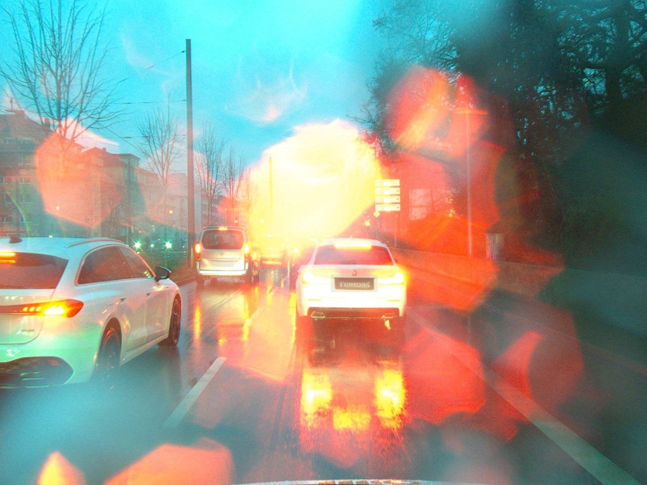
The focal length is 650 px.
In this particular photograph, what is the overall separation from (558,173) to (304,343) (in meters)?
10.1

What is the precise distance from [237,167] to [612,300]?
36.8 m

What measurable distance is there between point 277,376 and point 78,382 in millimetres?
4764

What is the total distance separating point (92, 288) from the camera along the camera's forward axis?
6.08m

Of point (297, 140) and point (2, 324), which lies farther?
point (297, 140)

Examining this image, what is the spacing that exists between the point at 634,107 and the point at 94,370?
350 inches

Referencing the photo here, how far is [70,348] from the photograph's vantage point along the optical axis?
17.4ft

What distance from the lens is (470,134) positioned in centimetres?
2471

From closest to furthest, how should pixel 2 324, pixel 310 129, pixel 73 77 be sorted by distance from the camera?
pixel 2 324, pixel 73 77, pixel 310 129

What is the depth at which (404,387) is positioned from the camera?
9.91m

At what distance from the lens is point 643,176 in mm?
11291

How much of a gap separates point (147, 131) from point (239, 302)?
8.39 metres

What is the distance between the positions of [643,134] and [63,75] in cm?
1200

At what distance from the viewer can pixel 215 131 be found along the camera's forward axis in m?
35.3

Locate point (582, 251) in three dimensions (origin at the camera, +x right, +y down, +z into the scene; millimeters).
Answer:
(5588, 184, 13967)

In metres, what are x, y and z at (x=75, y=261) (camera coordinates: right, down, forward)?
(-2.24, 0.16, 5.95)

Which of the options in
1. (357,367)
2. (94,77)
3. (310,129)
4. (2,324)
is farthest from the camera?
(310,129)

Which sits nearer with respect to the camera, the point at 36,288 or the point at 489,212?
the point at 36,288

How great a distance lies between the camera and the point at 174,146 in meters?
25.6

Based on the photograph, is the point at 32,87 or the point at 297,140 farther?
the point at 297,140

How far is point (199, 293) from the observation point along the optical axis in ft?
66.4

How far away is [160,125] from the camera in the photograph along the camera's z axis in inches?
983

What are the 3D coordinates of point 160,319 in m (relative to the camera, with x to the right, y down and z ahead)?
(-2.02, 0.91, 8.16)
